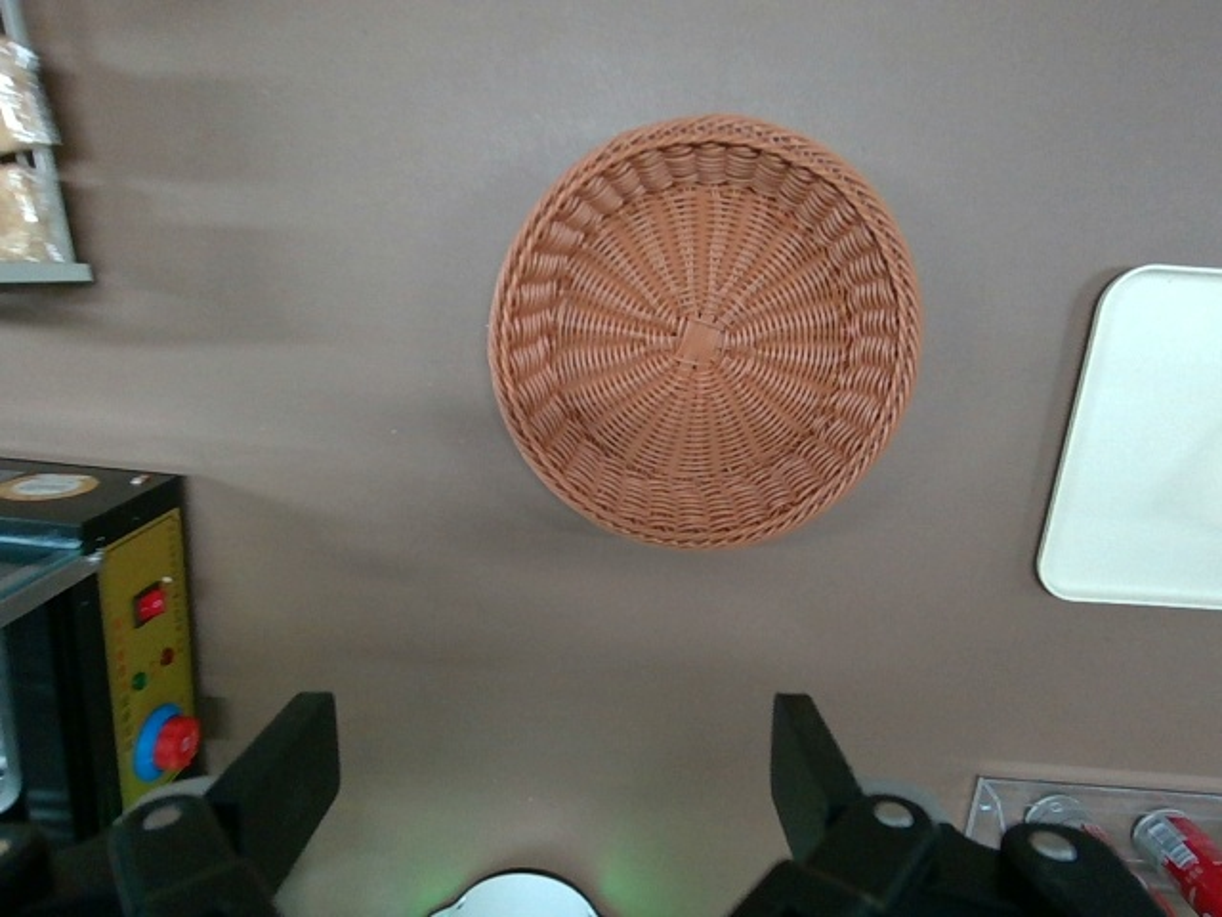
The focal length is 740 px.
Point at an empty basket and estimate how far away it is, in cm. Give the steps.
Location: (554, 344)
Endpoints: (489, 331), (921, 331)
Size in the image = 921 − 489 = 432 px
True size ≈ 29.3 cm
Depth = focal length × true size / size in the image = 740 × 29.3 / 432 = 50.2 cm
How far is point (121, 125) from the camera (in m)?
0.523
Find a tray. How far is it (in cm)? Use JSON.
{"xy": [1146, 440], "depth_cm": 57.2}
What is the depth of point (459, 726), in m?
0.654
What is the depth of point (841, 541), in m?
0.601
